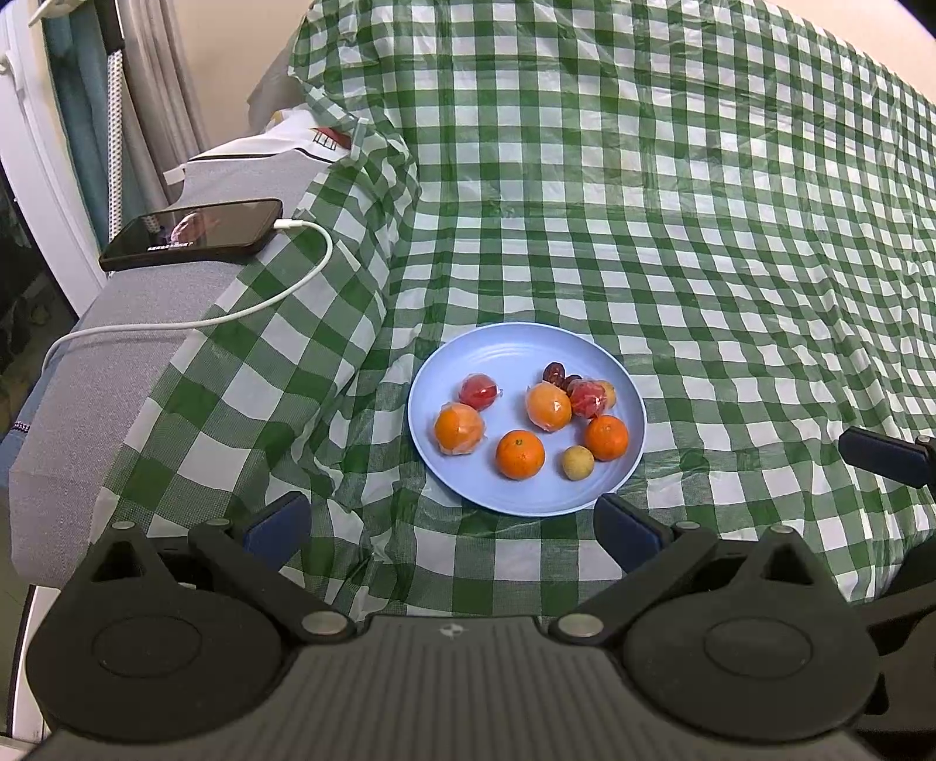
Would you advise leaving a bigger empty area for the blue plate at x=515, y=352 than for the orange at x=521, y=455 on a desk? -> yes
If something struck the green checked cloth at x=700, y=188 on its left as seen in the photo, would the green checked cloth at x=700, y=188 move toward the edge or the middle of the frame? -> the edge
